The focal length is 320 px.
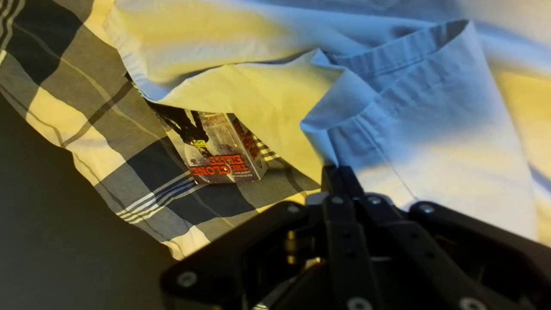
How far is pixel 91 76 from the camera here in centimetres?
40.5

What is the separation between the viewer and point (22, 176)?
971 mm

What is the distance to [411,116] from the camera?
0.585 feet

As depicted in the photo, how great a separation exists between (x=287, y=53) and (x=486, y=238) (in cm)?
16.2

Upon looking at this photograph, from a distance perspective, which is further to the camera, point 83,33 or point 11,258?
point 11,258

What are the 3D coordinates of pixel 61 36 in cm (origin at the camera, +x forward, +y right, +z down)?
(37.7, -25.8, -14.2)

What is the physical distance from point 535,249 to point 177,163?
42.0 centimetres

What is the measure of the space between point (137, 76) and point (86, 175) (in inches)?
10.66

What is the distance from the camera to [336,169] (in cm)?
16.3

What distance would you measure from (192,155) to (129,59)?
13.5 cm

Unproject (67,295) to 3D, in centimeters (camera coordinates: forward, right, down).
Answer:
(81.7, -54.3, 36.0)

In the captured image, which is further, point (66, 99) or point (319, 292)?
point (66, 99)

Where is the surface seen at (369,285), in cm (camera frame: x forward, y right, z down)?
(7.4, 2.2, 3.0)

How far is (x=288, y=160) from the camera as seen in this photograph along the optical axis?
0.30 meters

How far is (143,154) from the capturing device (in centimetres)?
46.7

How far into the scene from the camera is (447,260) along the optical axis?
0.09 metres

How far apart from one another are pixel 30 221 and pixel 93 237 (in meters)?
0.17

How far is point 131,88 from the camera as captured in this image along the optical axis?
1.299 feet

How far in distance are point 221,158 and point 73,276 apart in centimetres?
73.4

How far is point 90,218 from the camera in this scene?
0.97 m

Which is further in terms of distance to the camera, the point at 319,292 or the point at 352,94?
the point at 352,94

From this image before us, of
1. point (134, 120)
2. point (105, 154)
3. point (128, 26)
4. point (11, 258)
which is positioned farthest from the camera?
point (11, 258)

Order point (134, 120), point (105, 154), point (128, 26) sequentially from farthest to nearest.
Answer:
point (105, 154) > point (134, 120) > point (128, 26)
